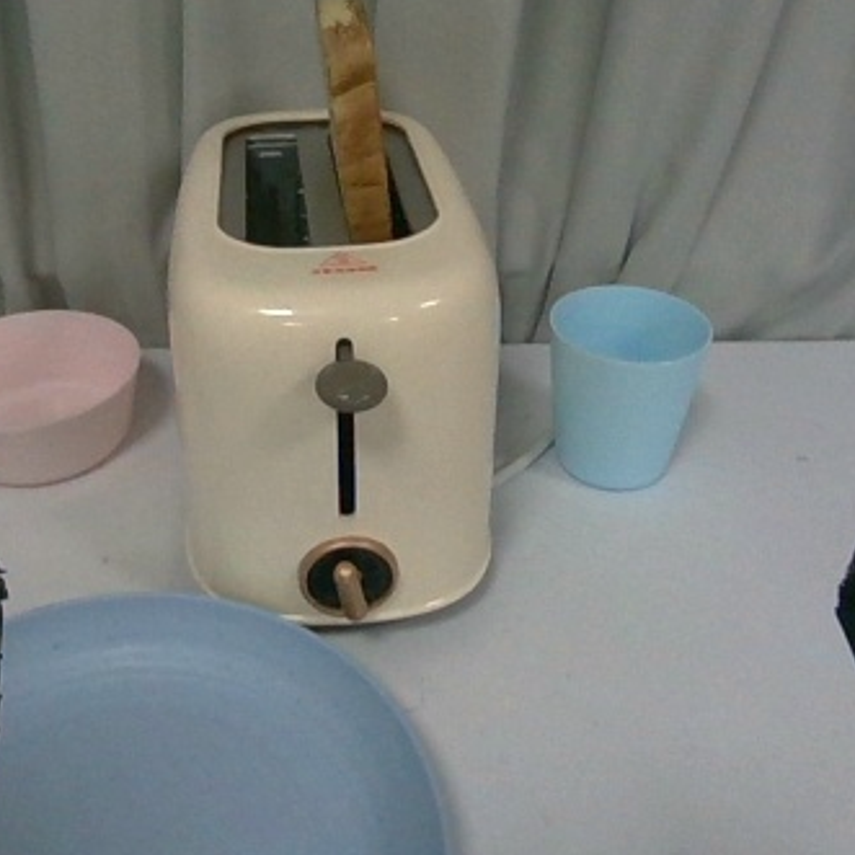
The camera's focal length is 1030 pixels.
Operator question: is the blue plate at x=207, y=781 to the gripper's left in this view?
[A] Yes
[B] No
[A] Yes
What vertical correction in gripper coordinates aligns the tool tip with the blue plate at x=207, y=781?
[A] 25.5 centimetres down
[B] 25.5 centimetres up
[A] 25.5 centimetres down
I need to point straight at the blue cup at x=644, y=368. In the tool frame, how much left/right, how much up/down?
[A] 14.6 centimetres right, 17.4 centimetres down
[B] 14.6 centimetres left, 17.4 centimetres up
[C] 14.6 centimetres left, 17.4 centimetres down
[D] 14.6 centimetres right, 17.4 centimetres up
[A] 14.6 centimetres right, 17.4 centimetres down
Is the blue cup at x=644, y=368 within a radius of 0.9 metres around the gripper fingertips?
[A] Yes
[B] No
[A] Yes
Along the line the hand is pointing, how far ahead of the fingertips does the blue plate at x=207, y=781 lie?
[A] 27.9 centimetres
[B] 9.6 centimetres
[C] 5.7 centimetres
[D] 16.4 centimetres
[D] 16.4 centimetres
